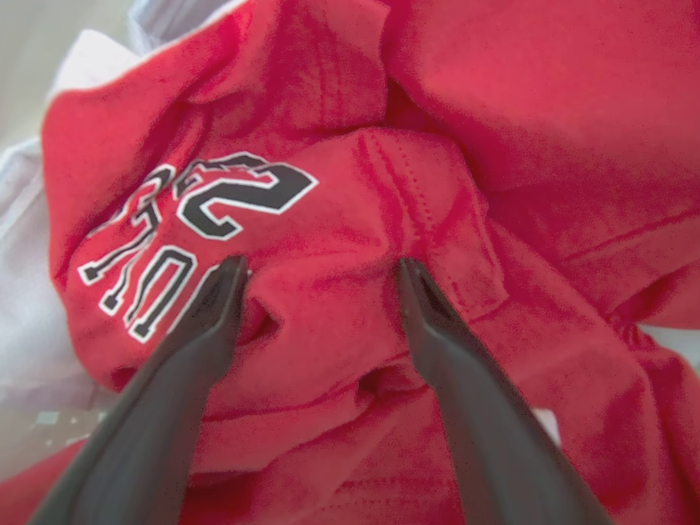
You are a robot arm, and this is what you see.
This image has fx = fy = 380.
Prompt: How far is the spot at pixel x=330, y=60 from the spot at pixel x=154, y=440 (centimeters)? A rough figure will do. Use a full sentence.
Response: Between the spot at pixel x=330, y=60 and the spot at pixel x=154, y=440, the distance is 9 cm.

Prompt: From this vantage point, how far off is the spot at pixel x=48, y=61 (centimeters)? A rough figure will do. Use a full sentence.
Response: The spot at pixel x=48, y=61 appears at a camera distance of 7 cm.

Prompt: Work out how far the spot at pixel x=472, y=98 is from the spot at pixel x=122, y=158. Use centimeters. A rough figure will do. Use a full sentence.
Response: The spot at pixel x=122, y=158 lies at a distance from the spot at pixel x=472, y=98 of about 8 cm.

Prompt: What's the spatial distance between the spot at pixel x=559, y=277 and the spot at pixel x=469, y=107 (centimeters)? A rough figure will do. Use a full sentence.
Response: Measured in 3D, the distance from the spot at pixel x=559, y=277 to the spot at pixel x=469, y=107 is 5 cm.

